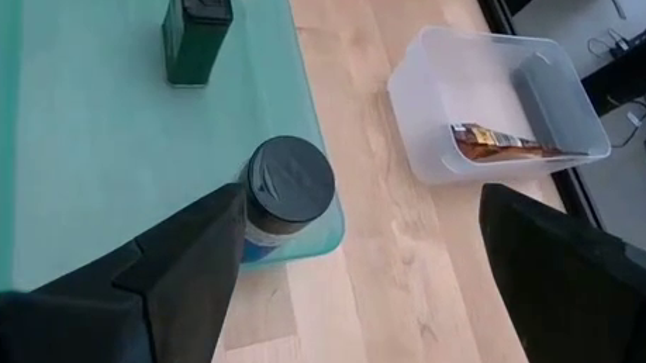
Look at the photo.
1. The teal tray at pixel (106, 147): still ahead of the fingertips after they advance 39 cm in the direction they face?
No.
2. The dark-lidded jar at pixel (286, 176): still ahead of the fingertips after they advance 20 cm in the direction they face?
No.
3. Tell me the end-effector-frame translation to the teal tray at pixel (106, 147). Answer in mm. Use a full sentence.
The hand-frame displacement from the fingertips to the teal tray at pixel (106, 147) is 152 mm to the left, 66 mm down and 178 mm forward.
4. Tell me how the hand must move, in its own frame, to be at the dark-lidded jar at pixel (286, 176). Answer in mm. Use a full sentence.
In the end effector's own frame, reaching the dark-lidded jar at pixel (286, 176) takes a move of 26 mm to the left, 45 mm down and 96 mm forward.
